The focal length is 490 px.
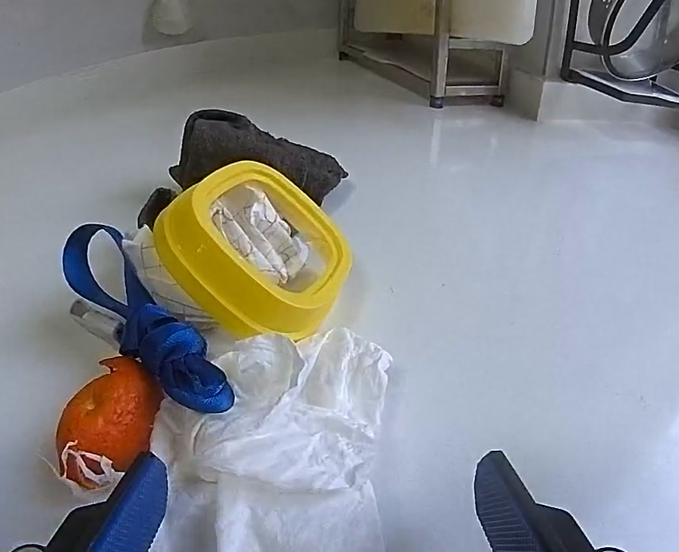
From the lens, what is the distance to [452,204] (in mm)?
270

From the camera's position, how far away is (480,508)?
106mm

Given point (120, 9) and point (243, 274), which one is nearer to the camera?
point (243, 274)

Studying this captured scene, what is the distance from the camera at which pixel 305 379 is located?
5.55 inches

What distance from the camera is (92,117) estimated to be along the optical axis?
426 millimetres

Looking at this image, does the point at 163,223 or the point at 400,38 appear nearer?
the point at 163,223

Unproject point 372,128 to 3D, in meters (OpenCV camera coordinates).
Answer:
(0.025, -0.114, 0.366)

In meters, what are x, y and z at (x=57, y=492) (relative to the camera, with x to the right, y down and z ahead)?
(-0.089, 0.065, 0.124)

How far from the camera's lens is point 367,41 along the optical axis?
532mm

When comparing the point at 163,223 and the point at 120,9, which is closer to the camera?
the point at 163,223

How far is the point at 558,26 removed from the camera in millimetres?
373

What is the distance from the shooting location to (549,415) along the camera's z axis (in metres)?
0.155

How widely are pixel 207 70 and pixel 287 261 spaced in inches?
17.66

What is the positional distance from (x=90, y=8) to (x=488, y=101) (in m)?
0.432

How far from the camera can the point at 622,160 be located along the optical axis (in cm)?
35.9

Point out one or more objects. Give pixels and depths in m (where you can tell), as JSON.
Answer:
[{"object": "knotted blue strap", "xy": [167, 352], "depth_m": 0.137}, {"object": "yellow lid", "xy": [258, 248], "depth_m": 0.170}, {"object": "crumpled white tissue", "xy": [286, 503], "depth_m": 0.111}, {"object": "white counter", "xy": [558, 248], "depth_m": 0.239}, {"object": "dark grey cloth", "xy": [262, 152]}]

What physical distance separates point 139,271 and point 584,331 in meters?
0.177

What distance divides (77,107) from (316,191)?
380 millimetres
